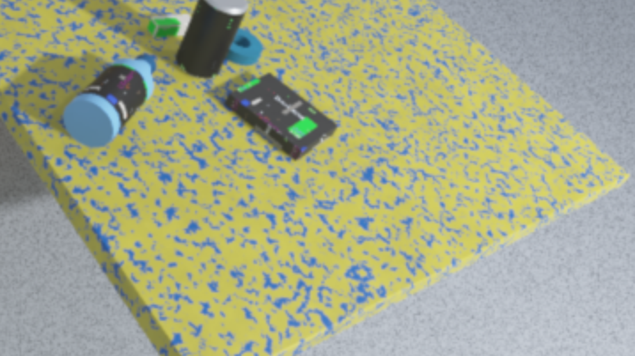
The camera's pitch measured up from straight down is 53°.
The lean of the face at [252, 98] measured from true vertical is 89°.
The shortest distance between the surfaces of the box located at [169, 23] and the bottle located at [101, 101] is 11 cm.
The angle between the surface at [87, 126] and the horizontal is 90°.
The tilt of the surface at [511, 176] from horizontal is 0°.
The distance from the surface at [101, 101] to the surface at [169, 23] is 28 cm.
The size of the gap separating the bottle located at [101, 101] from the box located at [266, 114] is 11 cm.
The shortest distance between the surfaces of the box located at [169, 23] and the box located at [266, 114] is 13 cm.
